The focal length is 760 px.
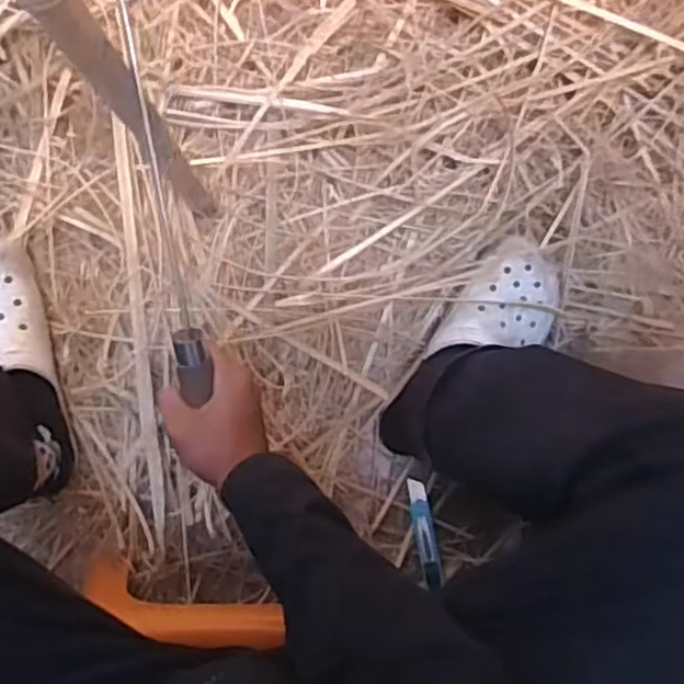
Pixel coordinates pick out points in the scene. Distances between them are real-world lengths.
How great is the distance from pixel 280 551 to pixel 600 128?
59.0 cm

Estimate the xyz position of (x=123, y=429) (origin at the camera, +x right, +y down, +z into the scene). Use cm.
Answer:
(-23.4, 9.3, 80.3)

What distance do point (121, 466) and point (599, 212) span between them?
59.7 cm

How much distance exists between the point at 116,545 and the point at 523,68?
2.187ft

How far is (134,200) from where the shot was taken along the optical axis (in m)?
0.78

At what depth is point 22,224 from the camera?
0.77 meters

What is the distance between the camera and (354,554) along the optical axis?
19.59 inches

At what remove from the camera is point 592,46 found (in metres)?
0.83

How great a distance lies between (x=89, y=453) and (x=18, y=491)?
0.610ft

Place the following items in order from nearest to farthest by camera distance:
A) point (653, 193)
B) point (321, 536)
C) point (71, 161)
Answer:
point (321, 536), point (71, 161), point (653, 193)

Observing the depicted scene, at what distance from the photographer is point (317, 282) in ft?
2.66

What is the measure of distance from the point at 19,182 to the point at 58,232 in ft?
0.21

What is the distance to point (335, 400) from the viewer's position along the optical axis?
2.774 ft

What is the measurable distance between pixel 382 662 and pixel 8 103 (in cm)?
66.0

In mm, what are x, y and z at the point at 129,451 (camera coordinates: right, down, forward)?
(-226, 116, 797)

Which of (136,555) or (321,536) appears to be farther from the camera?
(136,555)

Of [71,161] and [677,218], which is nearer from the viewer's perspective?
[71,161]

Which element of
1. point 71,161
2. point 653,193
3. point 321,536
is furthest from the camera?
point 653,193

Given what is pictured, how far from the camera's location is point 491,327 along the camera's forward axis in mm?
808

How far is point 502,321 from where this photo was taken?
2.660 feet

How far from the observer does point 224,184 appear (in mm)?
810

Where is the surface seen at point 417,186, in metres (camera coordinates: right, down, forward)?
(0.079, -0.163, 0.812)
